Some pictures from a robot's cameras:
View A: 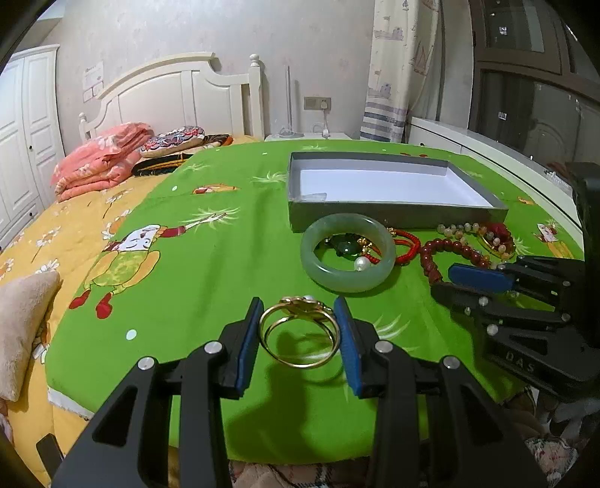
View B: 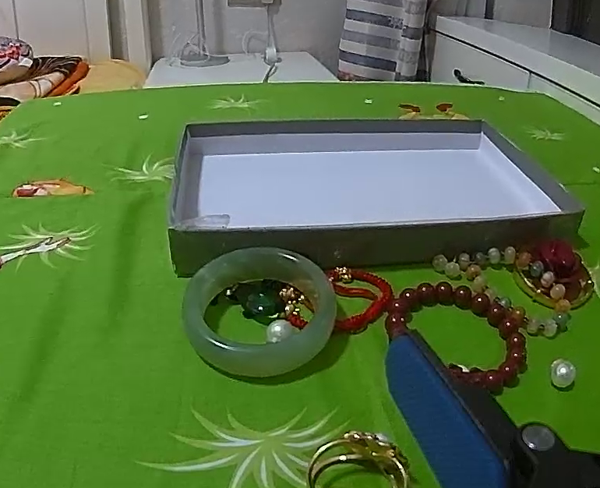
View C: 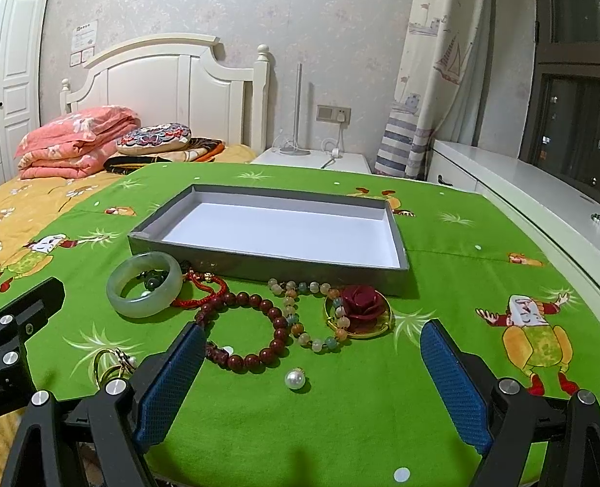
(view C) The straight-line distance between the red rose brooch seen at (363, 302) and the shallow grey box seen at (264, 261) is 9.7 centimeters.
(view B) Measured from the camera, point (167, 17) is 138.4 centimeters away.
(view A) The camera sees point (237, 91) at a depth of 116.2 centimeters.
